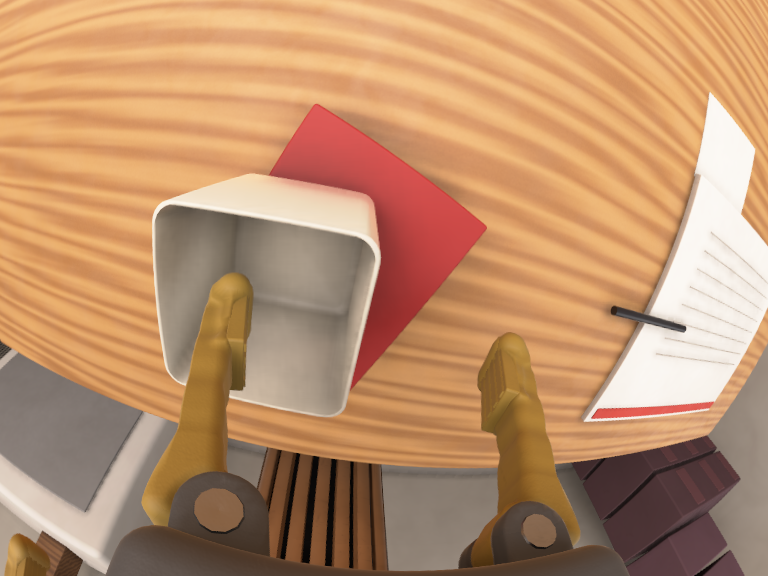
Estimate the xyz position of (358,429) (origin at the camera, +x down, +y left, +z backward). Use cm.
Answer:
(18.4, 3.3, -39.9)

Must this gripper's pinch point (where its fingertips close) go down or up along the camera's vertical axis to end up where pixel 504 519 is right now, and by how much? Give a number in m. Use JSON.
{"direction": "down", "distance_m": 0.030}

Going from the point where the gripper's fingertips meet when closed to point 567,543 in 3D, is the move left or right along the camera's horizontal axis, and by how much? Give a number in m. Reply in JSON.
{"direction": "right", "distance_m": 0.044}

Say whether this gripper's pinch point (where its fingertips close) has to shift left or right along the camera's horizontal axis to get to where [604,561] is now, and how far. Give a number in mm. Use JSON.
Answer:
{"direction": "right", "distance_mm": 43}

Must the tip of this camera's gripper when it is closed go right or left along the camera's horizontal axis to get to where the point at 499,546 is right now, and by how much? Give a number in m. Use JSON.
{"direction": "right", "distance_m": 0.028}

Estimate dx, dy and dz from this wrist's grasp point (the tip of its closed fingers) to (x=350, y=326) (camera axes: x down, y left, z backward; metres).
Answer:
(0.002, 0.014, -0.044)

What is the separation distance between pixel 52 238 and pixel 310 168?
1.274ft

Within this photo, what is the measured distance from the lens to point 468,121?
0.832ft

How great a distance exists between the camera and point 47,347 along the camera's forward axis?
330mm

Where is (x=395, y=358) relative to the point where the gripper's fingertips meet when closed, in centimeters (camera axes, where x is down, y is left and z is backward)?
(5.8, -1.7, -21.8)

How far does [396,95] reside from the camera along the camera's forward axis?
242 mm

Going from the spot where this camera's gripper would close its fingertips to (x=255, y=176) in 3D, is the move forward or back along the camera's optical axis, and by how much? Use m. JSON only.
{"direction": "forward", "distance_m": 0.041}

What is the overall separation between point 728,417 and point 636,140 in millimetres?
2519

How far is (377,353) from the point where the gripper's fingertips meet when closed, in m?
0.121

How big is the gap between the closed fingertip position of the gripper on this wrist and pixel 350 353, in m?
0.018

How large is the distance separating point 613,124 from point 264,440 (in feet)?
1.903

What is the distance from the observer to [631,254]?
0.314 m

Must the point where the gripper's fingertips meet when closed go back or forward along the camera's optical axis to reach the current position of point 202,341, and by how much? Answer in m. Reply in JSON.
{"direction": "back", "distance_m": 0.050}

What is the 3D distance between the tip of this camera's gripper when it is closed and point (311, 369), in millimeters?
57

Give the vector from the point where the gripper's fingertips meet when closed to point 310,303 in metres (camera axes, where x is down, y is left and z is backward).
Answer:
(-0.008, 0.048, -0.093)
